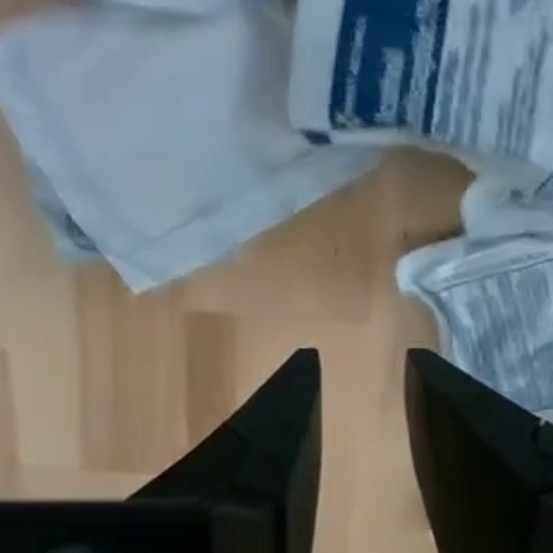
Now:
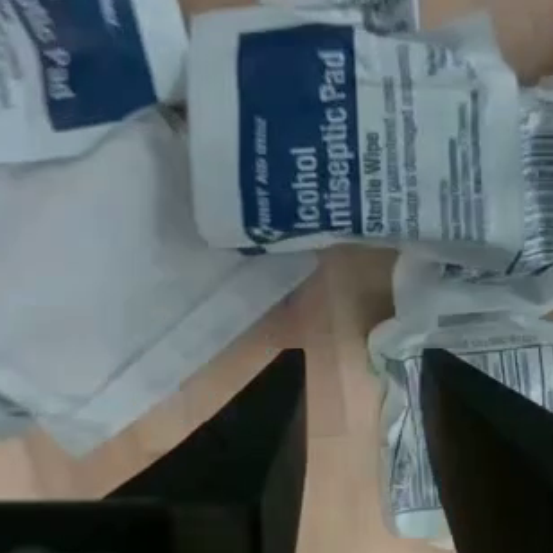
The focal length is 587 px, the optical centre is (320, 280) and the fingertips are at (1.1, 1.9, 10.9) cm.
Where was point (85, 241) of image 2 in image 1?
[186, 97]
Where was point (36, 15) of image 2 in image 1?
out of view
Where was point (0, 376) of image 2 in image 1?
[79, 204]
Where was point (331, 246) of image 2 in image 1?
[394, 146]
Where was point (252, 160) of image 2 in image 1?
[348, 51]
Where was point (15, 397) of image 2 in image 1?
[85, 229]
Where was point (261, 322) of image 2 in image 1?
[322, 202]
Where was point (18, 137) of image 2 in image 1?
out of view
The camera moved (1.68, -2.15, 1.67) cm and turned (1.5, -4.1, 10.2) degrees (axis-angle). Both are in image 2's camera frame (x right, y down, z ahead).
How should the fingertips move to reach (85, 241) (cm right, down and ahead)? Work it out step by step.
Same point in image 1: (186, 97)
Lens distortion: small
Corrected for the turn = (186, 97) rotated by (-1.5, 4.1, -10.2) degrees = (202, 139)
Disparity in x = 202 - 85 = 117 px
Pixels from centre = 202 - 320 = -118 px
Depth = (focal length * move right - pixels from centre * move ahead) / disparity = (587 * 1.68 - (-118) * 1.67) / 117 = (986.16 - (-197.06)) / 117 = 1183.22 / 117 = 10.1 cm
Right of the camera = (x - centre x) * depth / focal length = (85 - 320) * 10.1 / 587 = -4.0 cm
Down from the camera = (y - centre y) * depth / focal length = (241 - 280) * 10.1 / 587 = -0.7 cm
Offset = (right, down, depth) - fingertips = (-4.0, -0.7, 10.1) - (1.1, 1.9, 10.9) = (-5.1, -2.6, -0.8) cm
Between the fingers? no
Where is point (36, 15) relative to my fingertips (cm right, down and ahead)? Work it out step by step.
Same point in image 1: out of view, so can't triangulate
Depth by eye ~ 9.0 cm
Right of the camera = (x - centre x) * depth / focal length = (36 - 320) * 9.0 / 587 = -4.4 cm
Down from the camera = (y - centre y) * depth / focal length = (15 - 280) * 9.0 / 587 = -4.1 cm
Offset = (right, down, depth) - fingertips = (-4.4, -4.1, 9.0) - (1.1, 1.9, 10.9) = (-5.5, -6.0, -1.9) cm
Between the fingers? no
